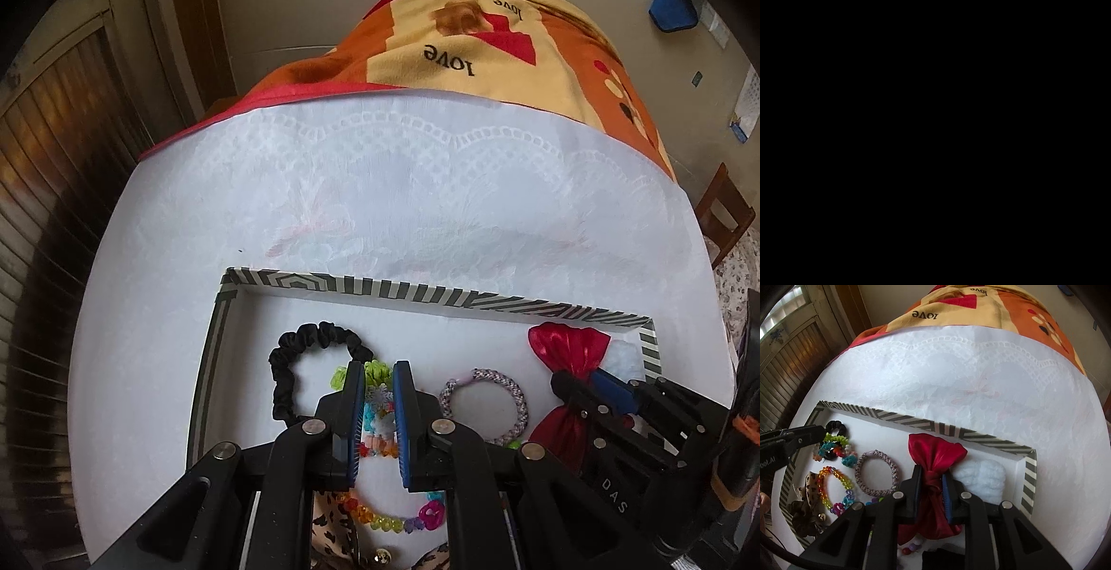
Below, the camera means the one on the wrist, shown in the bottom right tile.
Estimate the distance between the camera and the striped tray @ 1028,478. (in millimetres)
Answer:
98 millimetres
Are the camera and the bench @ 957,377 less than 290 millimetres apart?
Answer:
yep
How far apart are the striped tray @ 1028,478 and the bench @ 957,377 in real space, point to point (millimetres)?
Answer:
147 millimetres
camera to the red bow @ 935,458 distance pls
(in millimetres)
Answer:
113 millimetres
